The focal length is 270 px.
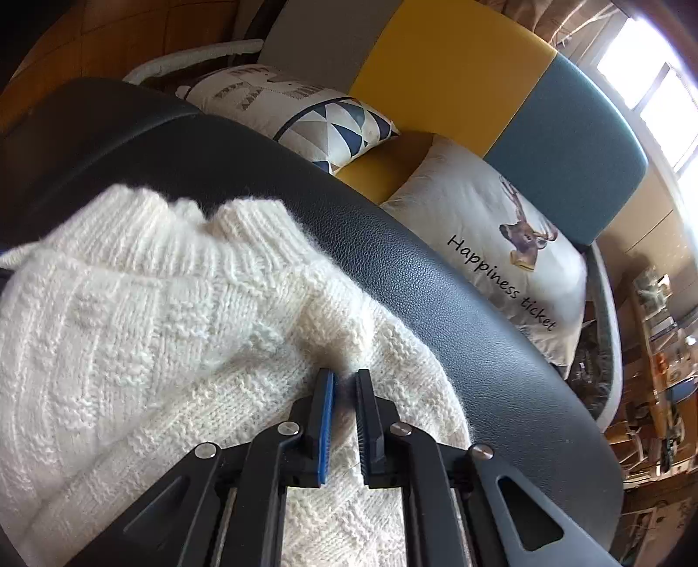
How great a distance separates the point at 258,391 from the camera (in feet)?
0.36

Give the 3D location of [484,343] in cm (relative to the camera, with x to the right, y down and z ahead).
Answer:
(10.4, 2.8, 17.9)

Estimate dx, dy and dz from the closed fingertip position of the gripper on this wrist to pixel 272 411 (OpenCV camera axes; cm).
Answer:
(-3.2, 1.0, -2.3)

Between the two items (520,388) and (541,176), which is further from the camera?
(541,176)

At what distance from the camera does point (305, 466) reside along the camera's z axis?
65 millimetres

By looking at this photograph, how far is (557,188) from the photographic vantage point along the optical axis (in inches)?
17.77

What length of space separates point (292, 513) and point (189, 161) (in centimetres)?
24.4

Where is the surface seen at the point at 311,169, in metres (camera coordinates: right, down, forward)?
(-0.027, -0.114, 0.205)

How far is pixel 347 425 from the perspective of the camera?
0.11 m

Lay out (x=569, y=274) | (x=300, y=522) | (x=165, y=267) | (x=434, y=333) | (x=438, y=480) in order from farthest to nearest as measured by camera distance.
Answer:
(x=569, y=274), (x=434, y=333), (x=165, y=267), (x=300, y=522), (x=438, y=480)

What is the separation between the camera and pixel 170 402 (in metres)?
0.09

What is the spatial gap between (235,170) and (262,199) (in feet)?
0.14

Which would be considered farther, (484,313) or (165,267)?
(484,313)

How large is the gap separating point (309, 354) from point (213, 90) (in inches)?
25.00

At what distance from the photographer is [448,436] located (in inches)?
4.73

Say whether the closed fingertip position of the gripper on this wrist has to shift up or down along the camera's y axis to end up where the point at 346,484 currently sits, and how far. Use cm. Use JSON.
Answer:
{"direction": "down", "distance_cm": 4.3}

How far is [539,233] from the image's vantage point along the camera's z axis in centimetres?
41.9

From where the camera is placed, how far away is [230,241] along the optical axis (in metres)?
0.13

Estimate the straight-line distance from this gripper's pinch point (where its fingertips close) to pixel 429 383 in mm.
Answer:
44

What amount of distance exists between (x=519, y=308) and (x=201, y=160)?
528 mm

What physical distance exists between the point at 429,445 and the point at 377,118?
25.32 inches

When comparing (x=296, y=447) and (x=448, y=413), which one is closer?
(x=296, y=447)

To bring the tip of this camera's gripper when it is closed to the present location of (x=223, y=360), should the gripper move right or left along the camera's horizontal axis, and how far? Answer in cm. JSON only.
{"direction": "left", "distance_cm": 5.4}

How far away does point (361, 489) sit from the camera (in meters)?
0.10

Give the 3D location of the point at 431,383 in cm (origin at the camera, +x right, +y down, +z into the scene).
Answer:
(4.6, 4.1, 13.0)

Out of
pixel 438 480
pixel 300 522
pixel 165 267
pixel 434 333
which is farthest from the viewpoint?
pixel 434 333

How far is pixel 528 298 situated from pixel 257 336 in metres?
0.49
